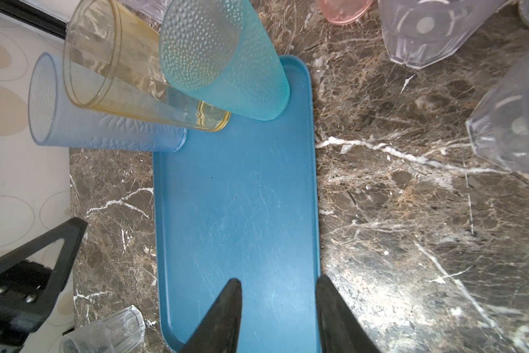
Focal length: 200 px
* **range to the tray at x=235, y=188 from gripper tips:** 18.3 centimetres
* **the frosted blue tumbler at x=65, y=125 relative to gripper:** left by 20.1 centimetres, up by 4.2 centimetres, forward by 12.8 centimetres
